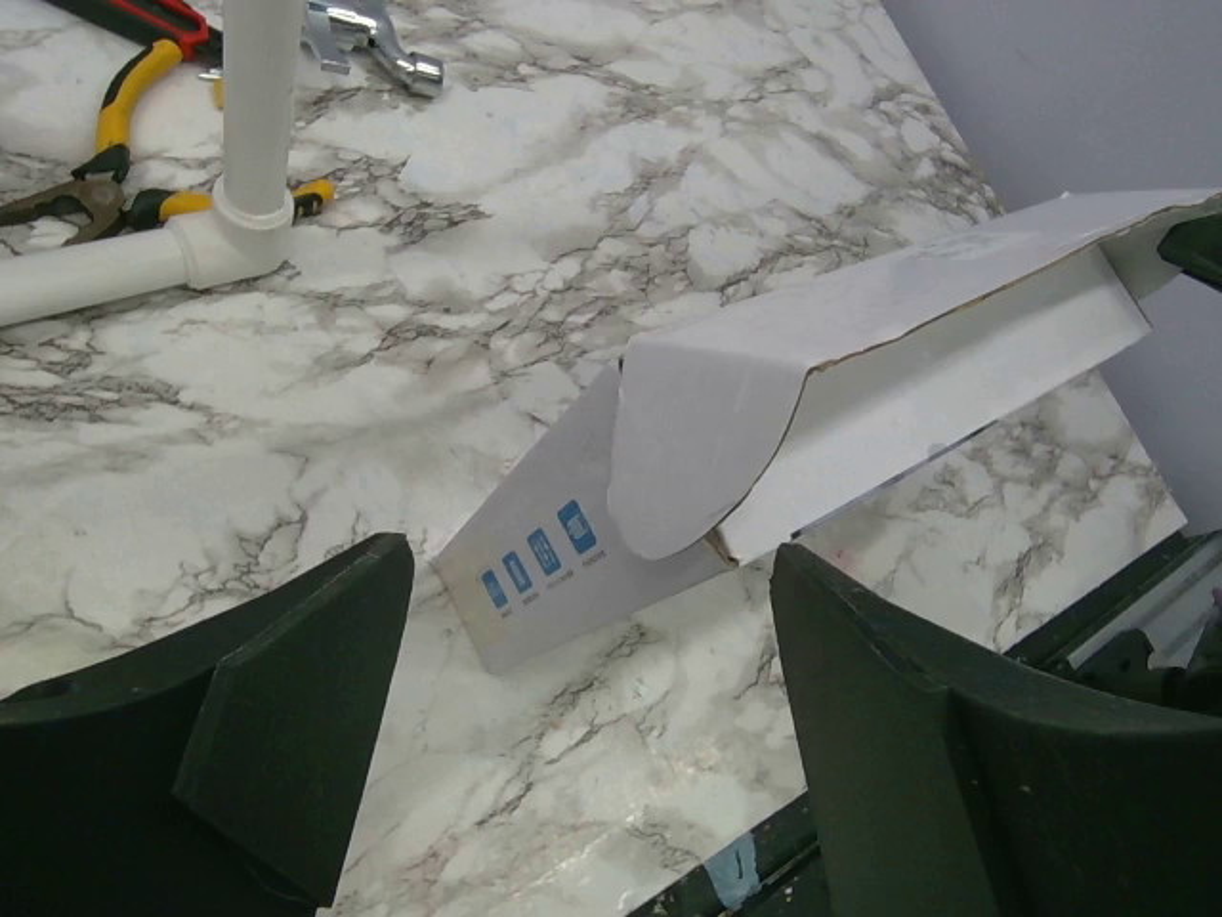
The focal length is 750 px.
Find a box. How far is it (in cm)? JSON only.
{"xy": [745, 421], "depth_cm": 16.8}
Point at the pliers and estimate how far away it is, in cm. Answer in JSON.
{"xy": [90, 195], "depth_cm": 34.2}
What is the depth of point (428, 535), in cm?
36.4
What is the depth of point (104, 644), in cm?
29.2
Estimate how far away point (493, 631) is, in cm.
33.1
